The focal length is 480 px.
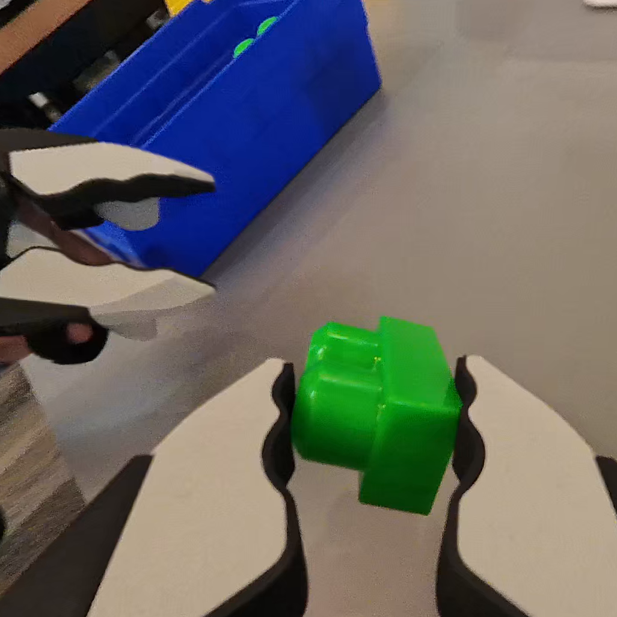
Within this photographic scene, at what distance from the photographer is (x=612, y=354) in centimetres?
21.4

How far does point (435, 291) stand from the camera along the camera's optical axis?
0.981ft

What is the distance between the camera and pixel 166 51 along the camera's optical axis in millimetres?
582

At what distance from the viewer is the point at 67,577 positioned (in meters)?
0.068

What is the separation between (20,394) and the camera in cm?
211.4

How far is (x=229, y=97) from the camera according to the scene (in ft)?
1.345

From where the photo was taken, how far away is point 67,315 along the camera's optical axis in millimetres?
240

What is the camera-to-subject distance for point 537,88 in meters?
0.383

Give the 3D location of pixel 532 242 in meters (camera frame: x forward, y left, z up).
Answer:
(0.286, -0.138, 0.036)

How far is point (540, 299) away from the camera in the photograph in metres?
0.256
